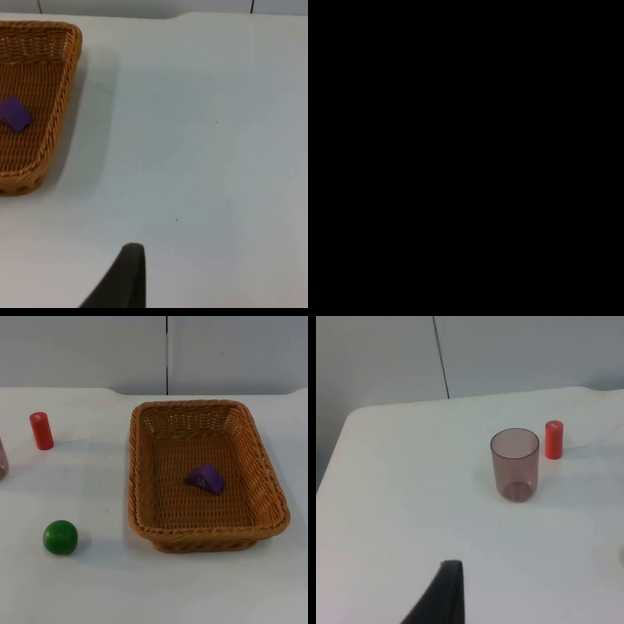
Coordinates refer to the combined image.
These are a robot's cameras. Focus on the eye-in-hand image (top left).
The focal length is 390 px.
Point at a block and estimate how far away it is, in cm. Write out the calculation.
Pixel: (13, 114)
Opposite edges: (4, 123), (23, 106)
Apparent size = √((23 - 4)² + (123 - 106)²) = 25 px
Physical size ≈ 3.4 cm
Distance = focal length · physical size / apparent size = 390 · 3.4 / 25 = 53.0 cm
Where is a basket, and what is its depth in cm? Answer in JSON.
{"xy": [63, 108], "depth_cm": 49.9}
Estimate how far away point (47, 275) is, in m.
0.403
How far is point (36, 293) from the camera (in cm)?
39.1
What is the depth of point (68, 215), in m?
0.448
